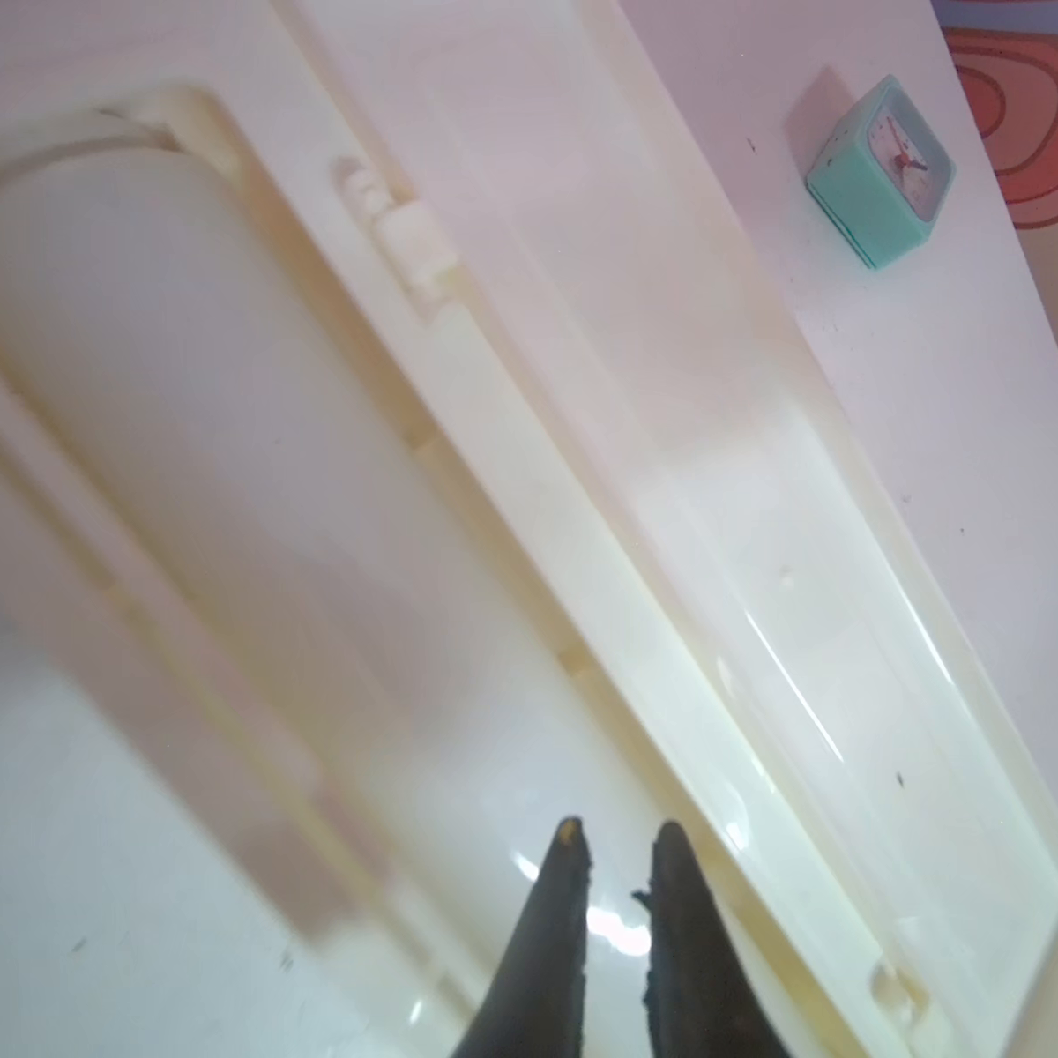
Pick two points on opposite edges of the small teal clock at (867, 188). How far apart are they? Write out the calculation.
Physical size ≈ 6.8 cm
Edge pixels: (829, 218), (936, 136)
Apparent size = √((936 - 829)² + (218 - 136)²) = 135 px
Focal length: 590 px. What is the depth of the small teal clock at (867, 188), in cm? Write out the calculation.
Distance from the camera = focal length · physical size / apparent size = 590 · 6.8 / 135 = 29.7 cm
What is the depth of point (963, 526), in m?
0.316
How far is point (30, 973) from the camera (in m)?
0.133
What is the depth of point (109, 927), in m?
0.140
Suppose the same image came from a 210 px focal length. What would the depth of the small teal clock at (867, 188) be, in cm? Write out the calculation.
Distance from the camera = focal length · physical size / apparent size = 210 · 6.8 / 135 = 10.6 cm
